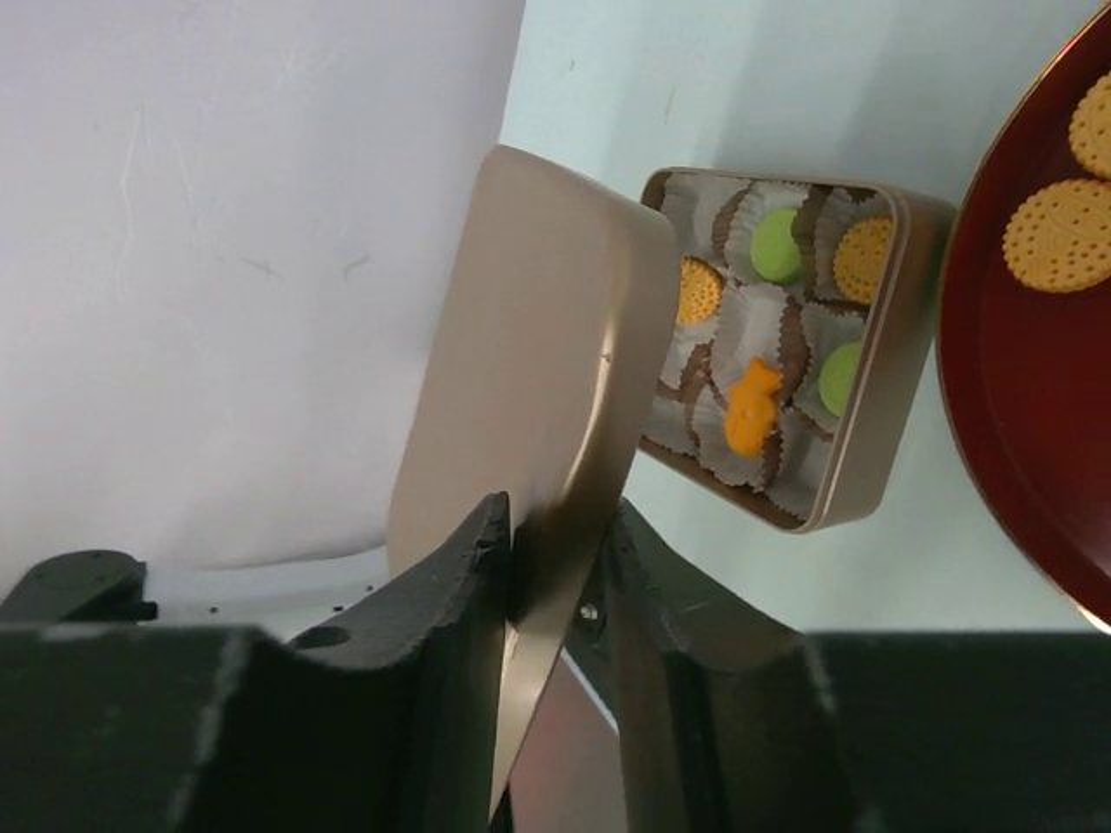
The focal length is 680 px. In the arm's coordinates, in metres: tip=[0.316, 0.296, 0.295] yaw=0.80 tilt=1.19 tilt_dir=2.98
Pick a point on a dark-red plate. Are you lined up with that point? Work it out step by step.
Dark-red plate: at (1025, 354)
Spot straight below the gripper: (1054, 448)
Error right in the picture ≈ -0.011 m
Error up in the picture ≈ 0.043 m
Picture right, in the arm's axes = (cos(yaw), sin(yaw)) = (cos(0.80), sin(0.80)) = (0.697, 0.717)
Picture up, in the arm's axes = (-sin(yaw), cos(yaw)) = (-0.717, 0.697)
Move = error right · picture right + error up · picture up = -0.011 · (0.697, 0.717) + 0.043 · (-0.717, 0.697) = (-0.038, 0.022) m
Goal = tip + move = (0.316, 0.296) + (-0.038, 0.022) = (0.278, 0.318) m
Length of the move = √((-0.038)² + 0.022²) = 0.044 m
Lined up (within 0.02 m)? 0.044 ≥ 0.02, so no
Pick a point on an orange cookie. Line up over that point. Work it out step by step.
Orange cookie: at (1059, 233)
Spot straight below the gripper: (1054, 448)
Error right in the picture ≈ 0.006 m
Error up in the picture ≈ 0.094 m
Picture right, in the arm's axes = (cos(yaw), sin(yaw)) = (cos(0.80), sin(0.80)) = (0.697, 0.717)
Picture up, in the arm's axes = (-sin(yaw), cos(yaw)) = (-0.717, 0.697)
Move = error right · picture right + error up · picture up = 0.006 · (0.697, 0.717) + 0.094 · (-0.717, 0.697) = (-0.063, 0.070) m
Goal = tip + move = (0.316, 0.296) + (-0.063, 0.070) = (0.253, 0.366) m
Length of the move = √((-0.063)² + 0.070²) = 0.094 m
Lined up to begin with (within 0.02 m)? 0.094 ≥ 0.02, so no
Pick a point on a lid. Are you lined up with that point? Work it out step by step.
Lid: at (558, 320)
Spot straight below the gripper: (1054, 448)
Error right in the picture ≈ 0.002 m
Error up in the picture ≈ 0.038 m
Picture right, in the arm's axes = (cos(yaw), sin(yaw)) = (cos(0.80), sin(0.80)) = (0.697, 0.717)
Picture up, in the arm's axes = (-sin(yaw), cos(yaw)) = (-0.717, 0.697)
Move = error right · picture right + error up · picture up = 0.002 · (0.697, 0.717) + 0.038 · (-0.717, 0.697) = (-0.026, 0.028) m
Goal = tip + move = (0.316, 0.296) + (-0.026, 0.028) = (0.290, 0.324) m
Length of the move = √((-0.026)² + 0.028²) = 0.038 m
Lined up (within 0.02 m)? 0.038 ≥ 0.02, so no
